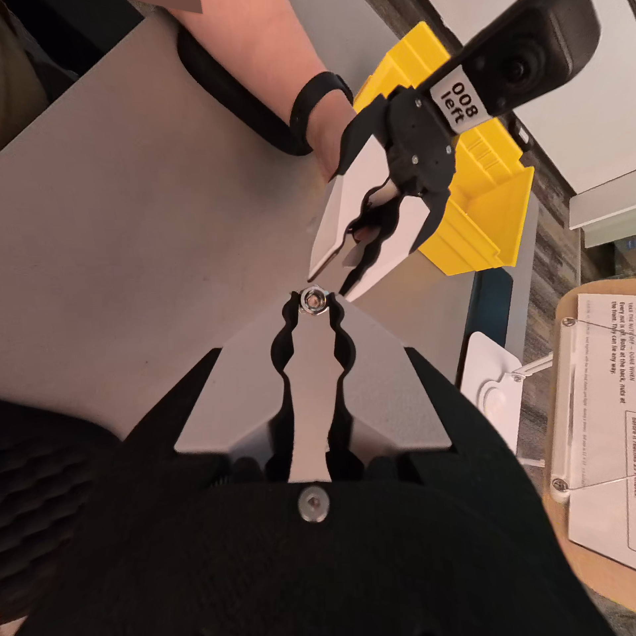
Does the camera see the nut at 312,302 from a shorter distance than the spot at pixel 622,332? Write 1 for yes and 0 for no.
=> 1
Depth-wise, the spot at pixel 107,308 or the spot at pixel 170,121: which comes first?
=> The spot at pixel 107,308
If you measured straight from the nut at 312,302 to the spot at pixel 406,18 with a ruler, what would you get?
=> Approximately 267.1 cm
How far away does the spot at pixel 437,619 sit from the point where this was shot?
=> Approximately 3.8 cm
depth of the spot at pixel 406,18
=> Approximately 180.0 cm
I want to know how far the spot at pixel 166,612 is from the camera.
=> Approximately 3.8 cm
